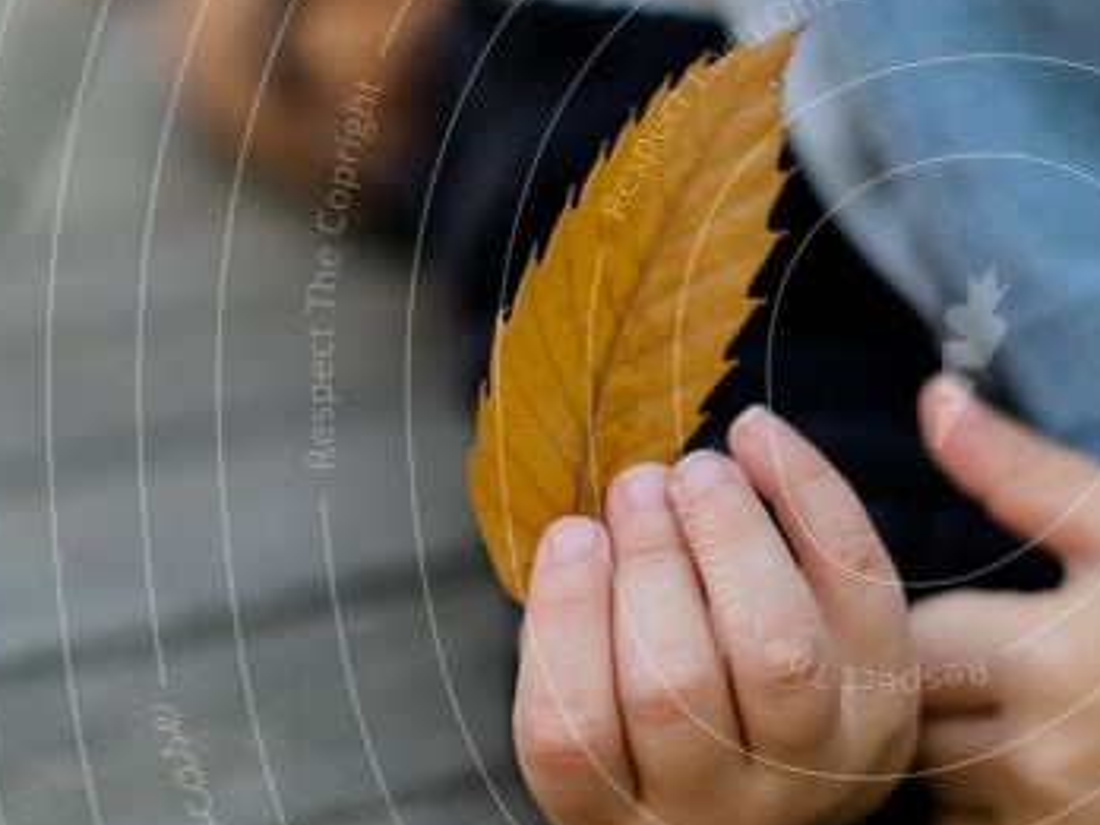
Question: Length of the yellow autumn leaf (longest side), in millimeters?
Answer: 95 millimetres

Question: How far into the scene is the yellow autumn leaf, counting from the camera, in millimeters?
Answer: 612 millimetres

